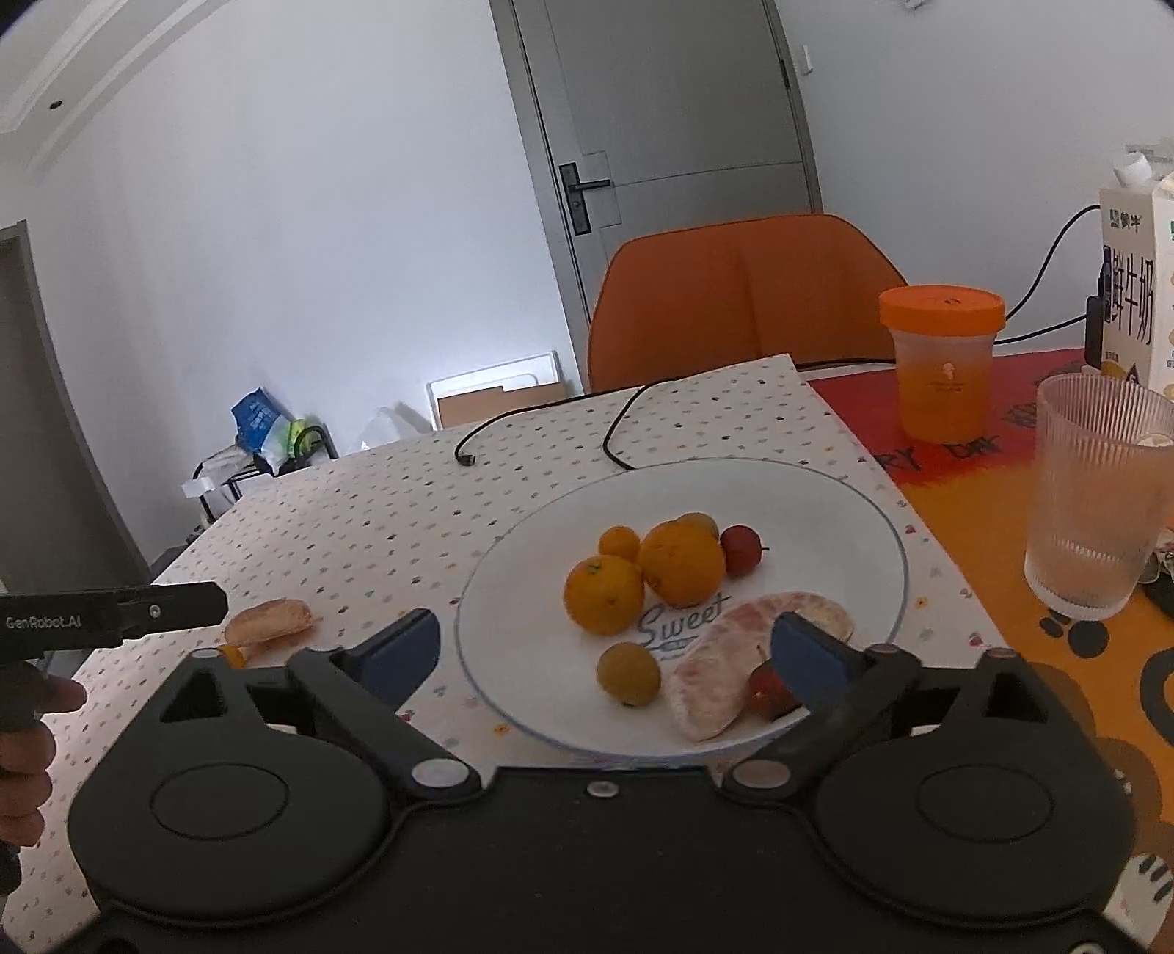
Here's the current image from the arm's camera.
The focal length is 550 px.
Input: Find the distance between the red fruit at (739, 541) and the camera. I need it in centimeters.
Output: About 26.6 cm from the camera.
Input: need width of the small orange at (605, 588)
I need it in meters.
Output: 0.038 m, roughly.
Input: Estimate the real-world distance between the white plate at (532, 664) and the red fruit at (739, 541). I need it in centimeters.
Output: approx 11.6 cm
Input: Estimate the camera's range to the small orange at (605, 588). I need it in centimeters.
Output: I'd say 24.8 cm.
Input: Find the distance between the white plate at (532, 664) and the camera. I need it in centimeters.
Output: It's roughly 23.9 cm from the lens.
